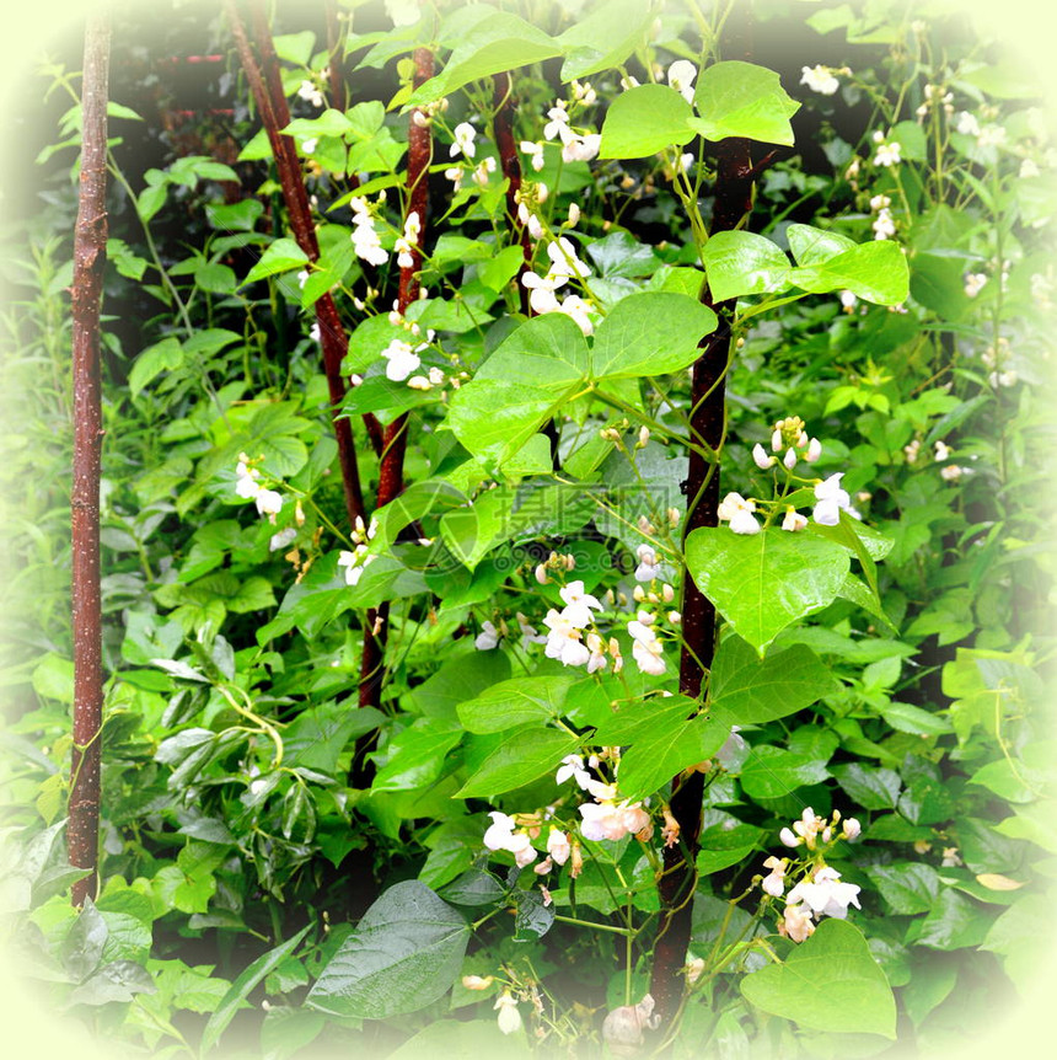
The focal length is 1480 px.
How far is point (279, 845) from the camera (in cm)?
140.6
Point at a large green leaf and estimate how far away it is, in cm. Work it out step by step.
Location: (765, 577)
Endpoints: (687, 568), (842, 583)
Size in pixels = √((842 - 687)² + (583 - 568)²) = 156 px
Real size ≈ 9.7 cm
Distance from the camera = focal length · real size / size in pixels = 1480 · 9.7 / 156 = 92.0 cm
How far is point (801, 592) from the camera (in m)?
0.910
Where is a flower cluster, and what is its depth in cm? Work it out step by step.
Location: (789, 459)
Endpoints: (730, 524), (821, 454)
Size in pixels = √((821 - 730)² + (524 - 454)²) = 115 px
Real size ≈ 7.8 cm
Distance from the camera = focal length · real size / size in pixels = 1480 · 7.8 / 115 = 100.4 cm
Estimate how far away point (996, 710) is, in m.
1.453
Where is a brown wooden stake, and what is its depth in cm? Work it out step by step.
Location: (85, 461)
Endpoints: (79, 904), (97, 12)
Size in pixels = √((97 - 79)² + (904 - 12)²) = 892 px
Real size ≈ 72.2 cm
Distance from the camera = focal length · real size / size in pixels = 1480 · 72.2 / 892 = 119.8 cm
